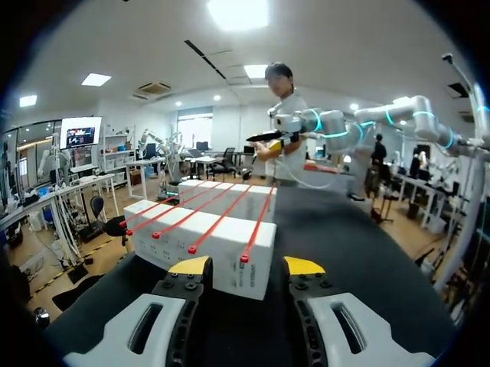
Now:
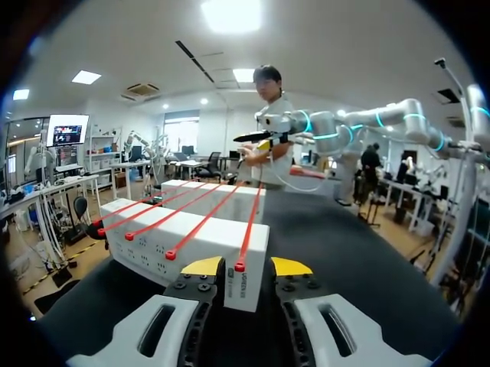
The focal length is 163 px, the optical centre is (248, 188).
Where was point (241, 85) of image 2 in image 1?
[253, 80]
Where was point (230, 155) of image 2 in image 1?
[245, 150]
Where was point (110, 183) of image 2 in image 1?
[125, 180]
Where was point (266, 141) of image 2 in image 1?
[277, 141]
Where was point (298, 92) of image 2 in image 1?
[310, 87]
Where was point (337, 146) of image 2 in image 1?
[346, 144]
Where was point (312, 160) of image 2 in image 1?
[327, 155]
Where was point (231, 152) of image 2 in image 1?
[245, 147]
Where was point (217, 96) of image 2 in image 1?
[229, 93]
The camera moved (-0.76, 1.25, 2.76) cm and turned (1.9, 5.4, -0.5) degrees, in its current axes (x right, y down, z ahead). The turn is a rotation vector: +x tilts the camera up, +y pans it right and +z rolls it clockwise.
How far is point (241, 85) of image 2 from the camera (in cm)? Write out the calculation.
In image 1: (253, 80)
Lens distortion: too large to triangulate
Depth ~ 328.3 cm
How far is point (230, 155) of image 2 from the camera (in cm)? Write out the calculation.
In image 1: (245, 150)
Lens distortion: small
Without the rotation = (245, 150) rotated by (-1.9, -5.4, 0.5) degrees = (230, 155)
Disparity in x = 230 - 230 = 0 px, too small to triangulate
Depth ~ 470.7 cm
